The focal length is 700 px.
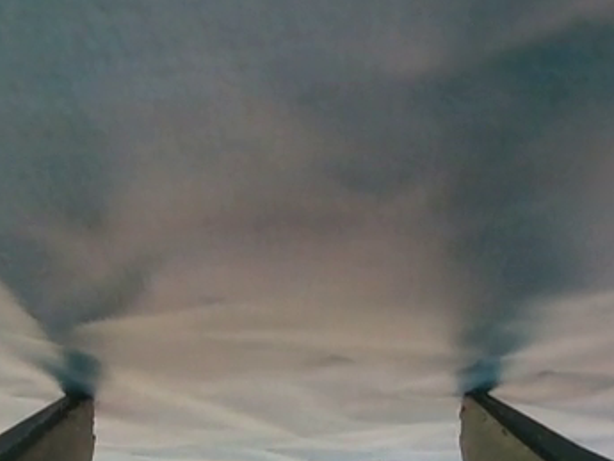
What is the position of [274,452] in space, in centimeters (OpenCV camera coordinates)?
(-0.9, 6.6, 20.0)

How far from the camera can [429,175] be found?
0.239ft

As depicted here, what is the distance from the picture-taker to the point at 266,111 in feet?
0.208

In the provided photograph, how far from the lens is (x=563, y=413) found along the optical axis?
159 mm

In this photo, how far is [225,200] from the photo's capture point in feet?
0.249

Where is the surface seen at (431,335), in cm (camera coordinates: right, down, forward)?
(2.0, 1.7, 11.3)

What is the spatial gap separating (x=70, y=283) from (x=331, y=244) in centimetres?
3.6

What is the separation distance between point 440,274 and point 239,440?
4.28 inches

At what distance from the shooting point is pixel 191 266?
0.089 m

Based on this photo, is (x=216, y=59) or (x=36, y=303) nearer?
(x=216, y=59)

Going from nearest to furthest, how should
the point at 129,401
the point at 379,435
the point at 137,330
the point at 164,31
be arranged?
the point at 164,31, the point at 137,330, the point at 129,401, the point at 379,435

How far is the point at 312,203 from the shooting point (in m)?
0.077

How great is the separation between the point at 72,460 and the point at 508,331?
0.084 m

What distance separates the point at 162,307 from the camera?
100mm

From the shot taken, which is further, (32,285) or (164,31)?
(32,285)

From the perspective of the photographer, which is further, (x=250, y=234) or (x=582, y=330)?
(x=582, y=330)

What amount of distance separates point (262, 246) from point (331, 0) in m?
0.038

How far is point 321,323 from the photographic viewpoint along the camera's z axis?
0.107 m

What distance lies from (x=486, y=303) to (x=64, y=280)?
2.35 inches

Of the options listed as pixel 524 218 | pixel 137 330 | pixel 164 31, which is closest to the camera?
pixel 164 31

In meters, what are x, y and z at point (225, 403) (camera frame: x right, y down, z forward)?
(-0.018, 0.037, 0.147)

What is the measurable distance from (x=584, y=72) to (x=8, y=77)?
4.8cm

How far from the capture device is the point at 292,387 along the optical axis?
0.138 m
